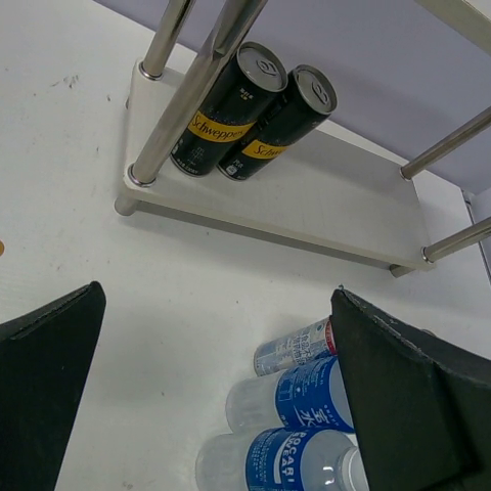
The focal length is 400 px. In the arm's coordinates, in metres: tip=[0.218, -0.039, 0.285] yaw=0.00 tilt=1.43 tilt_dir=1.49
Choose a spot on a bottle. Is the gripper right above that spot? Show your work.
Bottle: at (316, 459)
Going straight down, the gripper lands at: (72, 400)
Error right in the picture ≈ 0.138 m
Error up in the picture ≈ -0.048 m
Picture right, in the arm's axes = (cos(yaw), sin(yaw)) = (cos(0.00), sin(0.00)) = (1.000, 0.000)
Picture up, in the arm's axes = (-sin(yaw), cos(yaw)) = (0.000, 1.000)
Move = error right × picture right + error up × picture up = 0.138 × (1.000, 0.000) + (-0.048) × (0.000, 1.000) = (0.138, -0.048) m
Target = tip + move = (0.218, -0.039) + (0.138, -0.048) = (0.356, -0.087) m
Length of the move = √(0.138² + (-0.048)²) = 0.146 m
Lined up (within 0.02 m)? 0.146 ≥ 0.02, so no
